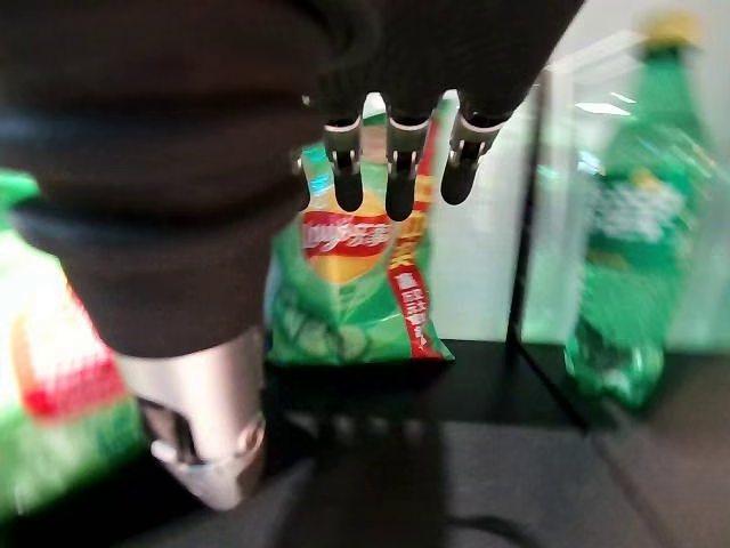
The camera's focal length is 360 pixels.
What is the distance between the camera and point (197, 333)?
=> 6.7 centimeters
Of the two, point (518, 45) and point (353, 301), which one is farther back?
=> Point (353, 301)
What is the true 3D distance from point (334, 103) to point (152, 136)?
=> 5.4 centimeters
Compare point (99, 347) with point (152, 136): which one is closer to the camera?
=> Point (152, 136)
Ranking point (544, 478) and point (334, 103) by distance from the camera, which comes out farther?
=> Point (544, 478)
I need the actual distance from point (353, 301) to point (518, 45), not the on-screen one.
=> 22.5 centimeters
